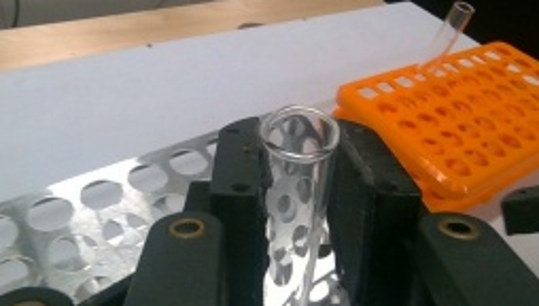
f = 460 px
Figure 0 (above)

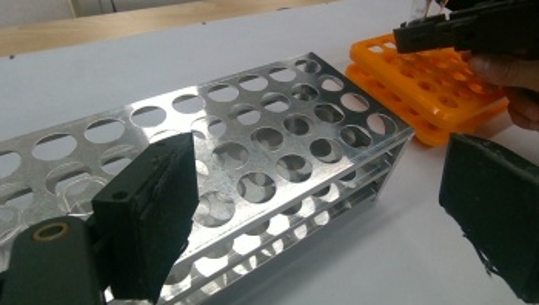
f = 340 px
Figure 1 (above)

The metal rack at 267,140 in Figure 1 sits 18.4 centimetres from the camera.
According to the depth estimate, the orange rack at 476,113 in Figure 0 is 37.5 centimetres from the camera.
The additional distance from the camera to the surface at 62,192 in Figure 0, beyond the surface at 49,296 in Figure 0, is 14.0 centimetres.
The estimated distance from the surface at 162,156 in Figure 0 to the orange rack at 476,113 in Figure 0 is 26.4 centimetres.
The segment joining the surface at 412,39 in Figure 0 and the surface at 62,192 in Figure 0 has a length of 48.0 centimetres.
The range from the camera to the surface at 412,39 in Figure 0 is 57.0 centimetres.
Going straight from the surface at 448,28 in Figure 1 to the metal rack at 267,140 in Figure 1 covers 18.8 centimetres.
